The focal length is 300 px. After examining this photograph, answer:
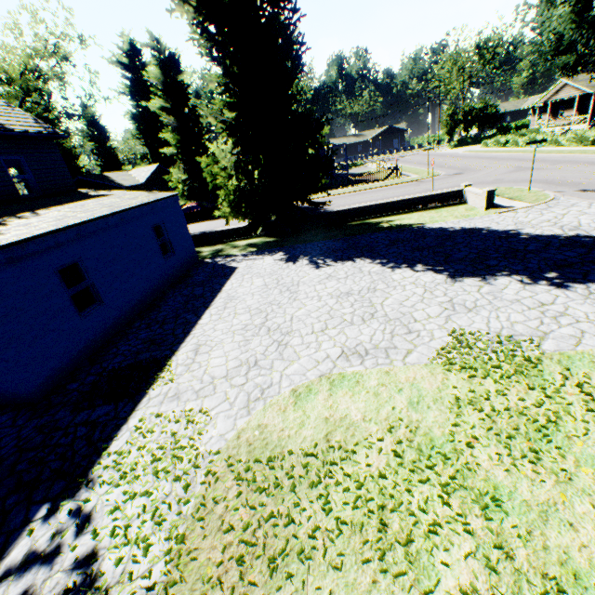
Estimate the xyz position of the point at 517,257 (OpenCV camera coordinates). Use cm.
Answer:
(690, -127, 934)

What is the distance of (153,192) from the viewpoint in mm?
14352

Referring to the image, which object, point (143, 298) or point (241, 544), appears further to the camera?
point (143, 298)

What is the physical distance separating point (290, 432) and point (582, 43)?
1411 inches

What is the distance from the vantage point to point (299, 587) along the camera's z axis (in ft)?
10.3

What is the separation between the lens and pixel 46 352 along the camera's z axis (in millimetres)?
7344

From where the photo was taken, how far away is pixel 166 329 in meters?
9.18

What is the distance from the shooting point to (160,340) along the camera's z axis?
28.2 ft

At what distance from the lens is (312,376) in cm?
607

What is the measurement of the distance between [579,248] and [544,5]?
30801mm

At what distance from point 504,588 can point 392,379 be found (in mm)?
3007

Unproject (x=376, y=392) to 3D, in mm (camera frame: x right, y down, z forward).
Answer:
(1435, 1720, 5371)

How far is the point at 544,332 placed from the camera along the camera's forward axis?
6.00 m

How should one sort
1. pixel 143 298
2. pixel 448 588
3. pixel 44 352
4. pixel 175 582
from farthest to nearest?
pixel 143 298 > pixel 44 352 > pixel 175 582 > pixel 448 588

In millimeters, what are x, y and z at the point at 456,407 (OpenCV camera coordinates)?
(2539, 1755, 4738)

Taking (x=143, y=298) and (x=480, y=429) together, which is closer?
(x=480, y=429)

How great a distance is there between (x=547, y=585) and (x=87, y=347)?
10209mm

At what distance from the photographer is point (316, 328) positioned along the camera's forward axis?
7684 millimetres

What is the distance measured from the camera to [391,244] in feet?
41.5

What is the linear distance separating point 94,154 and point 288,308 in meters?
61.7

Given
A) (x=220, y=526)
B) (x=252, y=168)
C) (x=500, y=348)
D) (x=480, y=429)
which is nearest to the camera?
(x=220, y=526)

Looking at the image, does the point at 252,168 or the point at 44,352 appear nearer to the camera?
the point at 44,352

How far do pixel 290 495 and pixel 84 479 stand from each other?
343 centimetres
